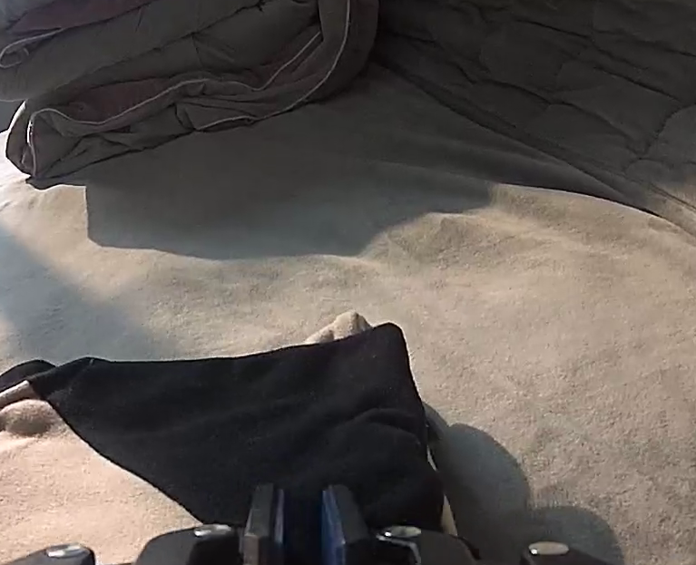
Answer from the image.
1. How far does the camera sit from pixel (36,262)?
about 20.4 in
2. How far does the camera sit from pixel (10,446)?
about 9.0 in
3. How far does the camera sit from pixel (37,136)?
about 29.6 in
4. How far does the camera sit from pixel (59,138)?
about 29.7 in
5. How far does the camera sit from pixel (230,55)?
about 30.1 in
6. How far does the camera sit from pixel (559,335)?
about 11.2 in
